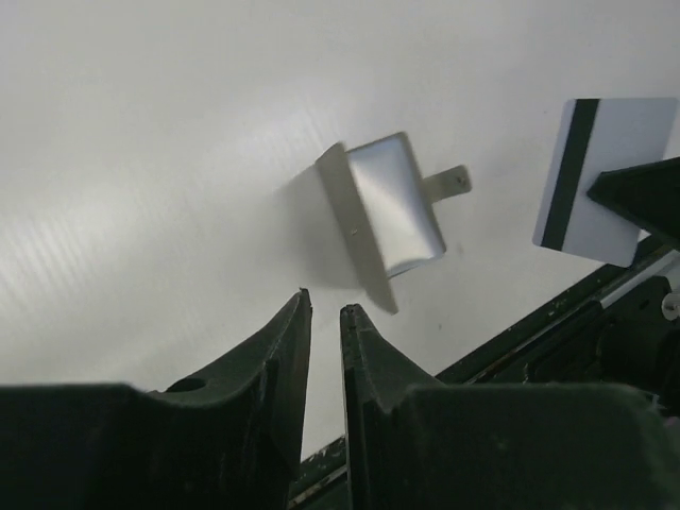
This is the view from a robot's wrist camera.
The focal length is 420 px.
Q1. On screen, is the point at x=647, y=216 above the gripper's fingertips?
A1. Yes.

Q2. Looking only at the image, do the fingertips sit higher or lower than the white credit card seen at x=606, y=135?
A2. In the image, the fingertips appear lower than the white credit card seen at x=606, y=135.

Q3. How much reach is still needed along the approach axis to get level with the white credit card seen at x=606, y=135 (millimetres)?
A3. 111 mm more.

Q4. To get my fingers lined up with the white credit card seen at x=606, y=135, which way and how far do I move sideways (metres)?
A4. Should be 0.147 m right.

